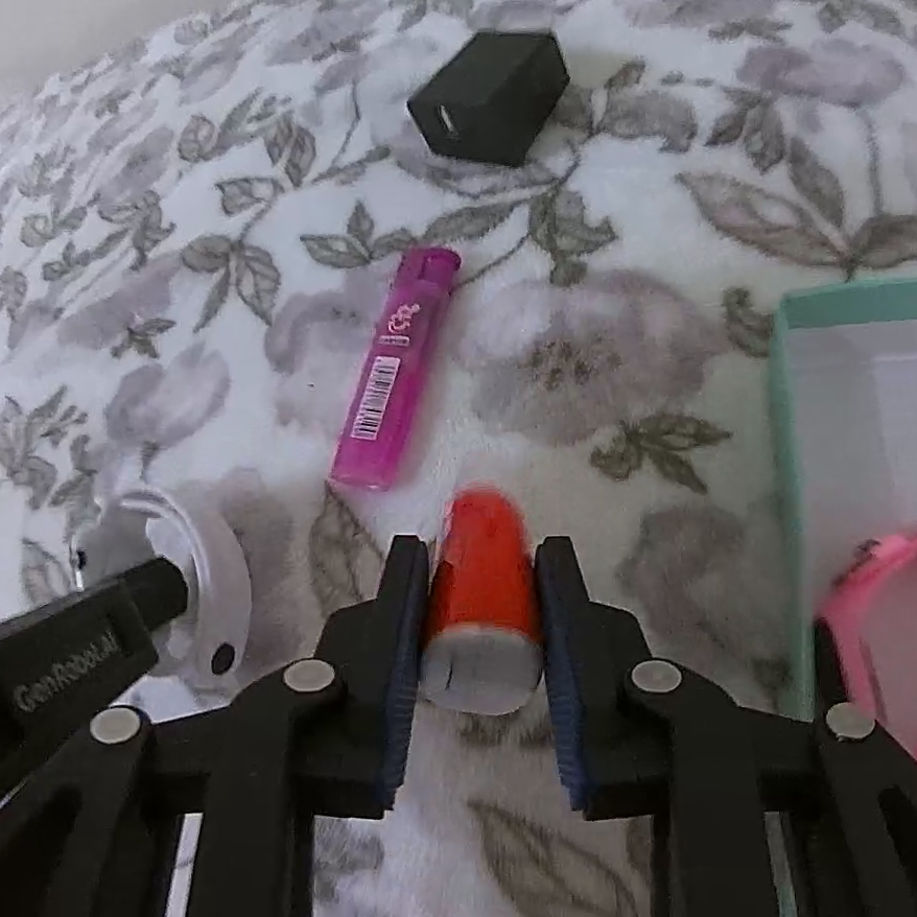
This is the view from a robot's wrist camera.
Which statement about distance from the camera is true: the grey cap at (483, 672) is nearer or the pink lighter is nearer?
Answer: the grey cap is nearer
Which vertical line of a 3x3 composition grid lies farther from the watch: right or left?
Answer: right
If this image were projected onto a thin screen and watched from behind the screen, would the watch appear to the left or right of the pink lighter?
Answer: right
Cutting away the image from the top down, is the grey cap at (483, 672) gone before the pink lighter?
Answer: no
